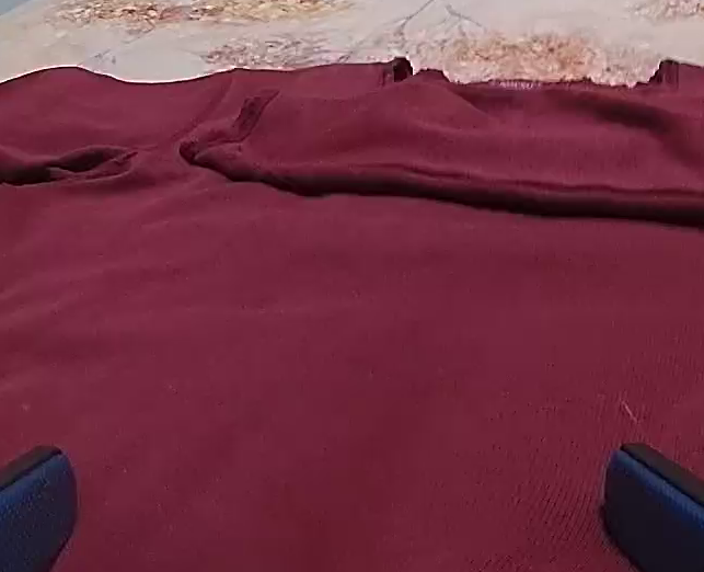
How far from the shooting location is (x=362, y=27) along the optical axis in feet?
2.054

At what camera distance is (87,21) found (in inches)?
27.36

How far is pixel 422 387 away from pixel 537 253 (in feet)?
0.272

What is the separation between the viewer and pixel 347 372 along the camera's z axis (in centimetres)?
19.0

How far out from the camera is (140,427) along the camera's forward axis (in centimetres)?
17.3

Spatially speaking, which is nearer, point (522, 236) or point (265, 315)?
point (265, 315)

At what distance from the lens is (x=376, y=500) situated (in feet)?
0.490

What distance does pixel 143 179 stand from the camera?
1.174ft

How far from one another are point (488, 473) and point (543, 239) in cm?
12.0

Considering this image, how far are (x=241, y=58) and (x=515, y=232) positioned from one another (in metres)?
0.362

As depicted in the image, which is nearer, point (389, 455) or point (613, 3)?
point (389, 455)

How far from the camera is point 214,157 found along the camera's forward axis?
0.362 m

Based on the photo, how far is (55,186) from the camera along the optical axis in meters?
0.358

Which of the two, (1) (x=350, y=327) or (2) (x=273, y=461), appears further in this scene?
(1) (x=350, y=327)

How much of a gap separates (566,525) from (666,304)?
0.092 meters

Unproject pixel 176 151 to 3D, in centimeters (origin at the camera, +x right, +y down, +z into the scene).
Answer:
(-8.5, -6.4, 38.7)

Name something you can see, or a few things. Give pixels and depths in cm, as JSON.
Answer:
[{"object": "maroon sweater", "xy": [332, 336], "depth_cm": 20.7}]

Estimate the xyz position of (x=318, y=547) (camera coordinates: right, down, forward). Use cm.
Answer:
(-0.6, 4.6, 13.9)
